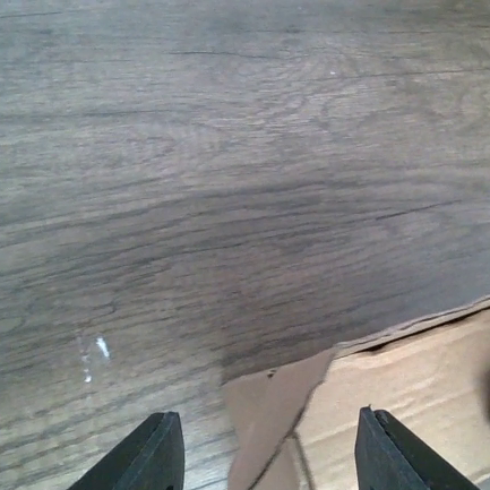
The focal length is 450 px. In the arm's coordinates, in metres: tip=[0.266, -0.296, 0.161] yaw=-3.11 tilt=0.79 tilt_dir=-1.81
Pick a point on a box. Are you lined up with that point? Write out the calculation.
Box: pixel (440, 370)
Spot straight below the gripper: (195, 427)
Offset right in the picture ≈ 0.079 m
Offset up in the picture ≈ 0.021 m
Picture right, in the arm's axes = (cos(yaw), sin(yaw)) = (cos(-3.11), sin(-3.11)) = (-1.000, -0.032)
Picture up, in the arm's axes = (-sin(yaw), cos(yaw)) = (0.032, -1.000)
Move = offset right × picture right + offset up × picture up = 0.079 × (-1.000, -0.032) + 0.021 × (0.032, -1.000) = (-0.078, -0.024) m
New position = tip + move = (0.266, -0.296) + (-0.078, -0.024) = (0.188, -0.320) m
Length of the move = √((-0.078)² + (-0.024)²) = 0.082 m
Lined up (within 0.02 m)? 0.082 ≥ 0.02, so no
